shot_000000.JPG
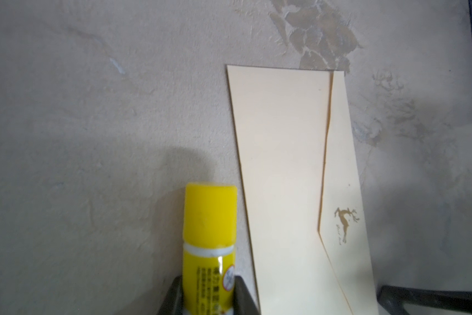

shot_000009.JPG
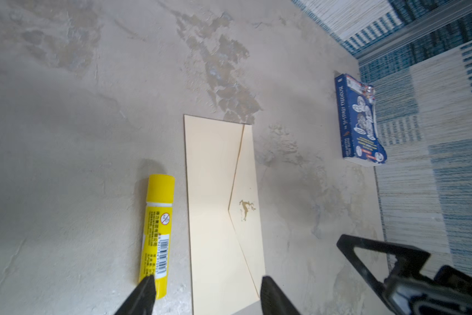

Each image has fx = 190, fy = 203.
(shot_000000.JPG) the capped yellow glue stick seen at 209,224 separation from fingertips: 2.9 cm
